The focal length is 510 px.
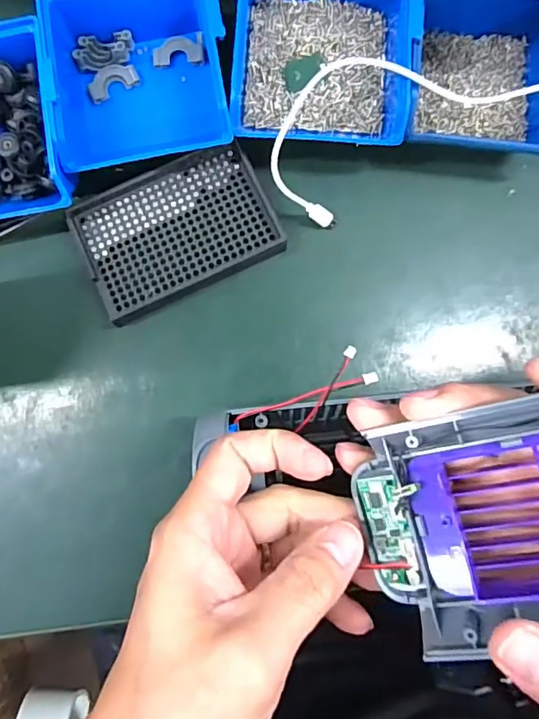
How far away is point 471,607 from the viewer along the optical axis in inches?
8.79

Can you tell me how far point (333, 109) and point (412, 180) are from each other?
0.079 m

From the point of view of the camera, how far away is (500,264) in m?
0.372

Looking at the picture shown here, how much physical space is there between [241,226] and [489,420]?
21.3 cm

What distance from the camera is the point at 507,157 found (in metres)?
0.378

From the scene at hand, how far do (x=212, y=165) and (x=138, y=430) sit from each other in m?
0.199

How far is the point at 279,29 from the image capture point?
35.2cm

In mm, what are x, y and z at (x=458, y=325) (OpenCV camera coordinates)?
(130, -26, 369)

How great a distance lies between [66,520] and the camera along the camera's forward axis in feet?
1.173

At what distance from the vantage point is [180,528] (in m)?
0.219

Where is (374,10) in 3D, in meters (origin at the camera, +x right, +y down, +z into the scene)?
(0.077, -0.256, 0.354)

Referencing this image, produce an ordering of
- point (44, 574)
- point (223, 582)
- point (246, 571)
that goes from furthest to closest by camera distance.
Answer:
point (44, 574) > point (246, 571) > point (223, 582)

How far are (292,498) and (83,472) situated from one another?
0.588ft

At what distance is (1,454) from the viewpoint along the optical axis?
1.171ft

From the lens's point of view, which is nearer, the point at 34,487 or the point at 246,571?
the point at 246,571

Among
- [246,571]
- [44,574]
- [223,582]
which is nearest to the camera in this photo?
[223,582]

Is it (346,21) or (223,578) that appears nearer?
(223,578)

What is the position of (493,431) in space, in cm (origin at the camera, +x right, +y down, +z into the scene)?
(8.7, 2.7, 21.6)

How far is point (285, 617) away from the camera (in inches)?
7.99

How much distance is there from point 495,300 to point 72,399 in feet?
1.004

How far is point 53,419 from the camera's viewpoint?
1.179 ft

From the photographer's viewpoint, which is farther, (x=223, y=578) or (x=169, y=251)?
(x=169, y=251)

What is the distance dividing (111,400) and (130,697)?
0.650 feet
